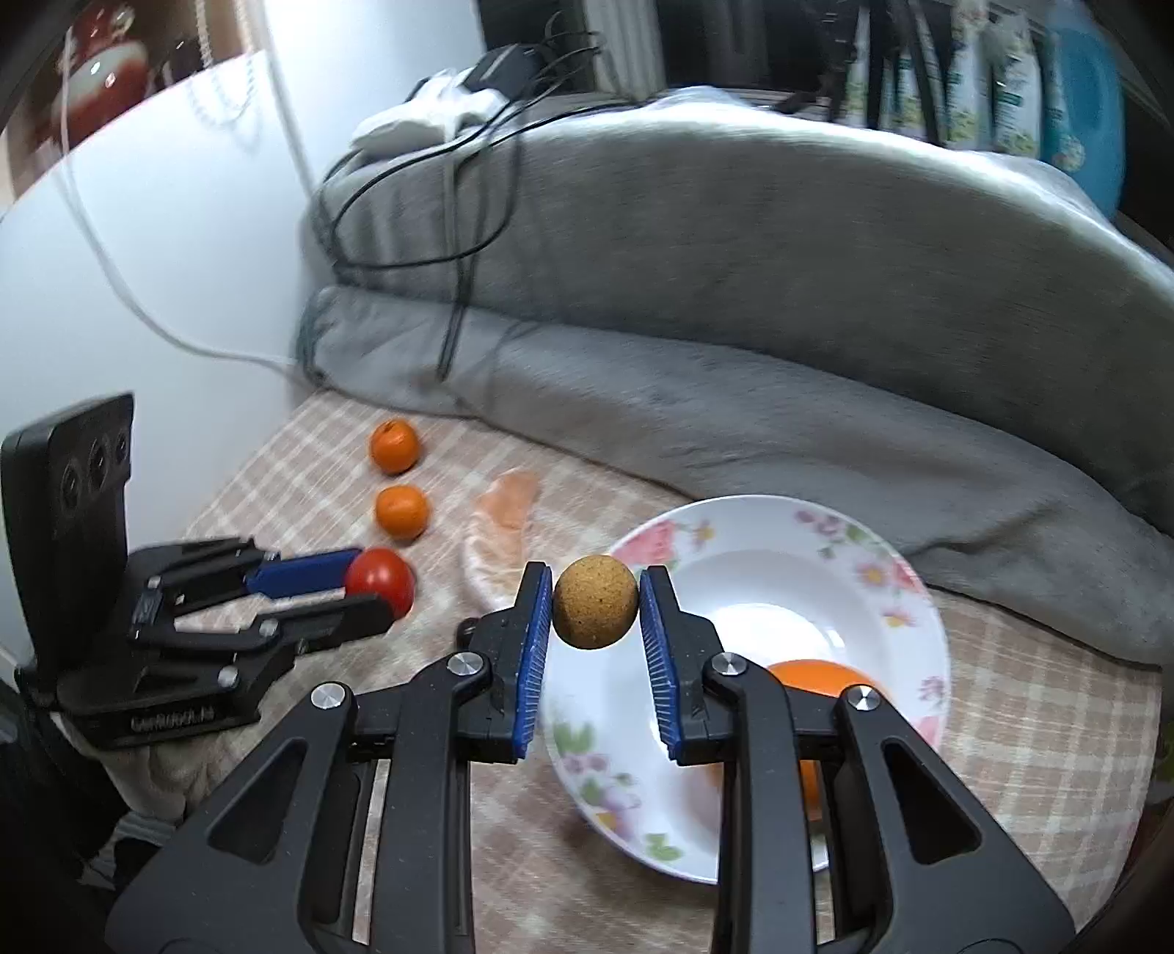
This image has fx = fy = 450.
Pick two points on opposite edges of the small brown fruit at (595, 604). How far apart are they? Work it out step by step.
Real span ≈ 2.7 cm
Endpoints: (595, 554), (595, 649)
Span in pixels = 649 - 554 = 95 px
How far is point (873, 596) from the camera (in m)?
0.18
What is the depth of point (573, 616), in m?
0.11
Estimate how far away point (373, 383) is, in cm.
37.3
